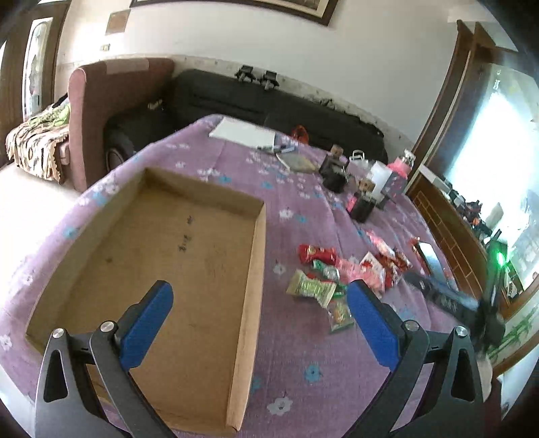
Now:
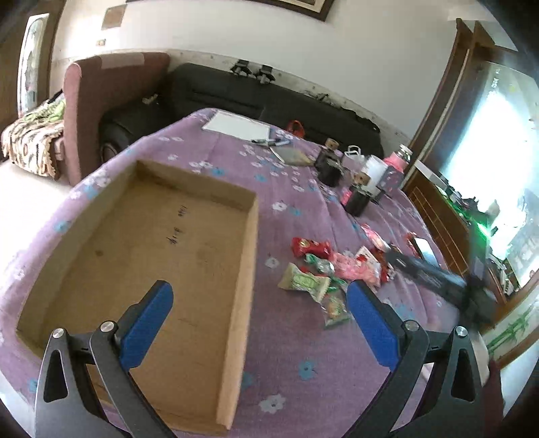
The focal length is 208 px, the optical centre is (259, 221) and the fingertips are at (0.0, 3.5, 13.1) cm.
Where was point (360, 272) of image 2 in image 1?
[365, 278]
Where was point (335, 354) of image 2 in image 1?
[338, 357]
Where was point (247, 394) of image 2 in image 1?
[255, 396]
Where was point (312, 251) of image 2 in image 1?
[318, 258]
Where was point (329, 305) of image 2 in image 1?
[335, 310]
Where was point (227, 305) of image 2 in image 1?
[236, 310]
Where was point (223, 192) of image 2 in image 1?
[230, 199]
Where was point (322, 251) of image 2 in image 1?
[328, 258]
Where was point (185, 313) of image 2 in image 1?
[195, 318]
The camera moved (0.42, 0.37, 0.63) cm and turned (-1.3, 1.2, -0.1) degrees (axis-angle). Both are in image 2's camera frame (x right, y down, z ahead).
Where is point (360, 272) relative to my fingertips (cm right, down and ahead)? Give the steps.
Same point in image 1: (365, 278)
Lens distortion: too large to triangulate
Depth ~ 27.9 cm
Right of the camera ~ 15.2 cm
Down from the camera ~ 7.7 cm
From the fingertips = (right, down, depth) - fingertips = (15.2, 7.7, 27.9) - (0.0, 3.5, 13.1) = (15.2, 4.2, 14.8) cm
Is that point where the fingertips would close? no
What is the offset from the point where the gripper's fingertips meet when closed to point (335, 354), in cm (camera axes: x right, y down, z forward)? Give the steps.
Same point in image 1: (338, 357)
Lens distortion: too large to triangulate
Depth ~ 19.8 cm
Right of the camera ~ 8.9 cm
Down from the camera ~ 15.8 cm
From the fingertips = (right, down, depth) - fingertips = (8.9, 15.8, 19.8) - (0.0, 3.5, 13.1) = (8.9, 12.3, 6.7) cm
Is that point where the fingertips would close? no
